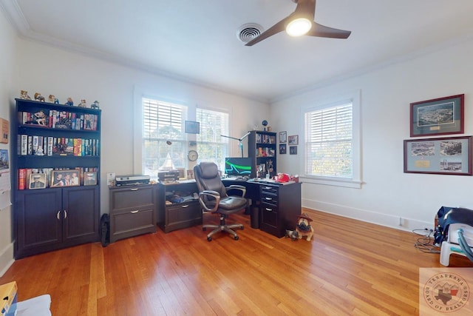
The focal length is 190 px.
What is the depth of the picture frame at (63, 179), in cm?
236.1
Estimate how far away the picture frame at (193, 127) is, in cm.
364.3
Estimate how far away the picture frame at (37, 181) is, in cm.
220.6
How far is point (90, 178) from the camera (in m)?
2.508
